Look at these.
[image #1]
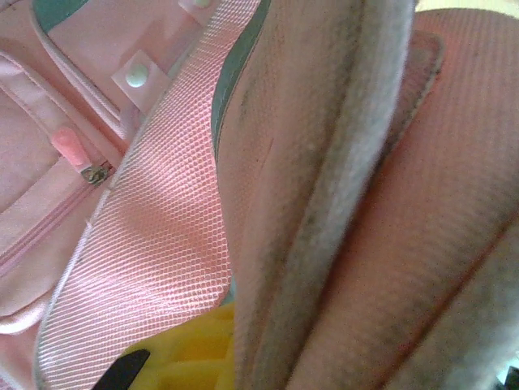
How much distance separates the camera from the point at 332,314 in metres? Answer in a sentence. From the lens, the point at 332,314 is about 0.051 m away.
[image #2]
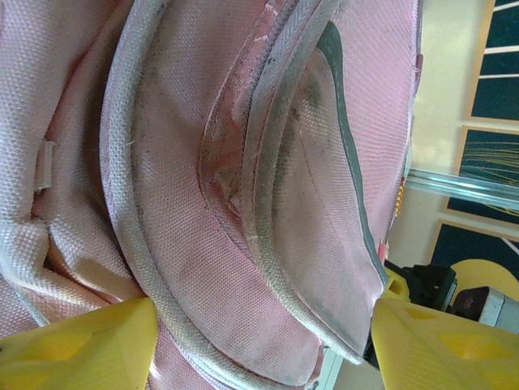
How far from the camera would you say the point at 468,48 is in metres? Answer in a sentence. Along the camera's viewing axis, the point at 468,48 is 0.481 m out.
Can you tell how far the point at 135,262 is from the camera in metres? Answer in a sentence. The scene depth at the point at 135,262 is 0.089 m.
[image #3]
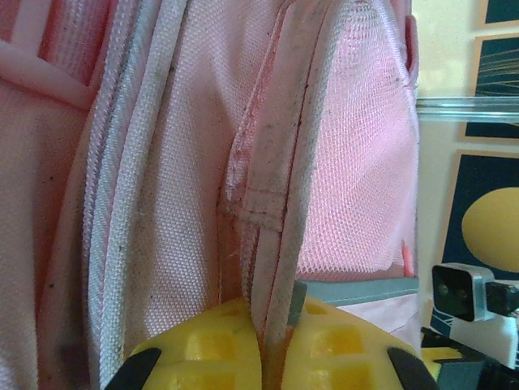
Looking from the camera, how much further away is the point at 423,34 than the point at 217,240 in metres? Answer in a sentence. Relative to the camera, the point at 423,34 is deeper than the point at 217,240 by 0.442 m.
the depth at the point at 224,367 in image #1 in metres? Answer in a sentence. Relative to the camera, the point at 224,367 in image #1 sits at a depth of 0.058 m.
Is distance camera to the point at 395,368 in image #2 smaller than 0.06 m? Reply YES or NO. NO
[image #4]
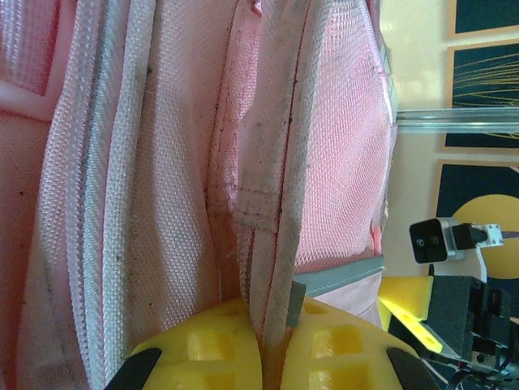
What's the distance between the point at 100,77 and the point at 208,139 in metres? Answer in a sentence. The vector from the point at 100,77 to the point at 208,139 has a length of 0.034 m.
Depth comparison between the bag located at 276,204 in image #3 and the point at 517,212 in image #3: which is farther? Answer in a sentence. Ranking the bag located at 276,204 in image #3 and the point at 517,212 in image #3 by depth, the farther comes out as the point at 517,212 in image #3.
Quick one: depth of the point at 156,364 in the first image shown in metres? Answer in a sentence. From where the picture was taken, the point at 156,364 in the first image shown is about 0.059 m away.
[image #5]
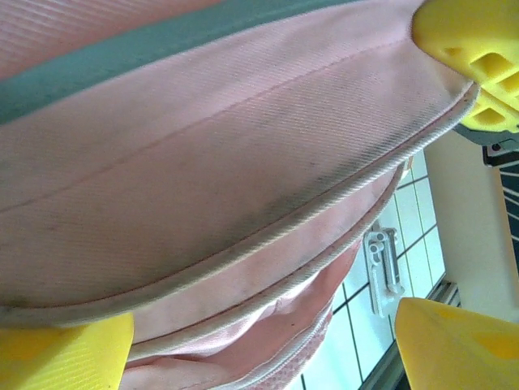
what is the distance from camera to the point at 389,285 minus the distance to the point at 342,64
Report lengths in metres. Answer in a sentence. The point at 389,285 is more remote from the camera than the point at 342,64 by 0.315 m.
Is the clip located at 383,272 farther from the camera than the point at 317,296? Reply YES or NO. YES
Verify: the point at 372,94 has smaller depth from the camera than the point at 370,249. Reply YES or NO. YES
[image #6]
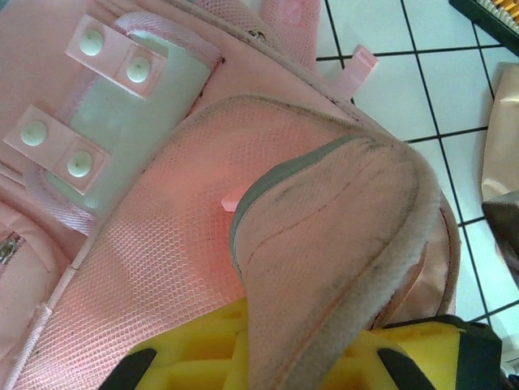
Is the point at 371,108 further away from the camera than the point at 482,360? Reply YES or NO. YES
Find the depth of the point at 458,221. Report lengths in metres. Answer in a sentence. The camera is separated from the point at 458,221 by 0.352 m.
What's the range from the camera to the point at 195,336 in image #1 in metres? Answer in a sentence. The depth of the point at 195,336 in image #1 is 0.069 m.
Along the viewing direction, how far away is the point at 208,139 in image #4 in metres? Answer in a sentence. Looking through the camera, the point at 208,139 in image #4 is about 0.098 m away.
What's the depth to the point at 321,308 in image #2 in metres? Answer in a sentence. The distance from the camera to the point at 321,308 in image #2 comes out to 0.131 m.
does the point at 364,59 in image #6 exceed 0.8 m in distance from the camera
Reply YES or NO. NO
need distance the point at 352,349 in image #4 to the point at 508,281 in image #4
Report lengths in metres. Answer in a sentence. The actual distance between the point at 352,349 in image #4 and the point at 508,281 in image #4 is close to 0.771 m.
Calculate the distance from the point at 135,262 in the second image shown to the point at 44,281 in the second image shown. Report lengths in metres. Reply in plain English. Straight-line distance, the point at 135,262 in the second image shown to the point at 44,281 in the second image shown: 0.022 m.
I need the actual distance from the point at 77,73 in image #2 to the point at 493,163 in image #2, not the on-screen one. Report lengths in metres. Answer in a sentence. The straight-line distance between the point at 77,73 in image #2 and the point at 493,163 in image #2 is 0.859 m.
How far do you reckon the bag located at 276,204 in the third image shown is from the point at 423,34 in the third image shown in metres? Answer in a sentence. Going straight from the bag located at 276,204 in the third image shown to the point at 423,34 in the third image shown covers 0.605 m.
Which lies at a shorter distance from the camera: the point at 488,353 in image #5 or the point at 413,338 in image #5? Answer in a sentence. Of the point at 488,353 in image #5 and the point at 413,338 in image #5, the shallower in depth is the point at 488,353 in image #5.
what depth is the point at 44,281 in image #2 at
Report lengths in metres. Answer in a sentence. The range from the camera to the point at 44,281 in image #2 is 0.081 m.
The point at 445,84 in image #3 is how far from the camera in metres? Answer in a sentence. The estimated depth of the point at 445,84 in image #3 from the camera is 0.679 m.
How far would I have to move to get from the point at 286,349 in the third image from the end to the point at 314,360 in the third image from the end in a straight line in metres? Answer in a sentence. As the crow flies, the point at 286,349 in the third image from the end to the point at 314,360 in the third image from the end is 0.007 m.
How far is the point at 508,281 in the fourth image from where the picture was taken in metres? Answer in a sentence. Along the camera's viewing axis, the point at 508,281 in the fourth image is 0.645 m out.
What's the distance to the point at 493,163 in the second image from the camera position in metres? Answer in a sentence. The point at 493,163 in the second image appears at a camera distance of 0.716 m.
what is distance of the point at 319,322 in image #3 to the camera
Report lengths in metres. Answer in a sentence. Measured from the camera, the point at 319,322 in image #3 is 0.075 m away.
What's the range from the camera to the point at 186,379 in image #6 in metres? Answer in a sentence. The point at 186,379 in image #6 appears at a camera distance of 0.058 m.
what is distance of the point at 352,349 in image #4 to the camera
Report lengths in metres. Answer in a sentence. The point at 352,349 in image #4 sits 0.065 m from the camera.
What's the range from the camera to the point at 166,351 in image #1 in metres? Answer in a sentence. Relative to the camera, the point at 166,351 in image #1 sits at a depth of 0.063 m.
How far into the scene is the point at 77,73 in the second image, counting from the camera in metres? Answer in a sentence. Along the camera's viewing axis, the point at 77,73 in the second image is 0.081 m out.
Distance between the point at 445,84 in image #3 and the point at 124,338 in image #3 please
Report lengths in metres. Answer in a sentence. Between the point at 445,84 in image #3 and the point at 124,338 in image #3, the distance is 0.789 m.
